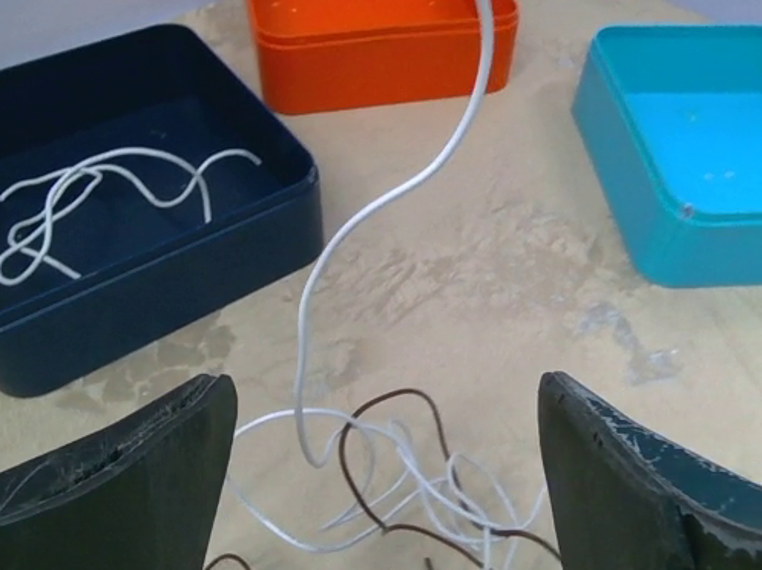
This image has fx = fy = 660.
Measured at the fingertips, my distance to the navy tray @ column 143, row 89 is 374 mm.
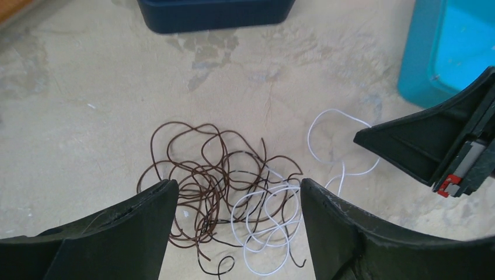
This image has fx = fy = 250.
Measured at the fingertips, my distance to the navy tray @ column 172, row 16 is 218 mm.
